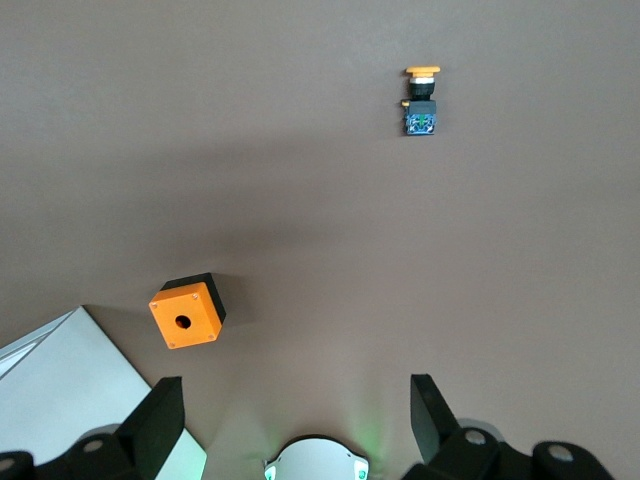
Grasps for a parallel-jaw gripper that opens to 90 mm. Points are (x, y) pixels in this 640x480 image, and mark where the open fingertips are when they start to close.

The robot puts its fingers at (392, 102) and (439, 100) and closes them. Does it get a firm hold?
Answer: Yes

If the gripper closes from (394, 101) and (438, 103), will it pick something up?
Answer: Yes

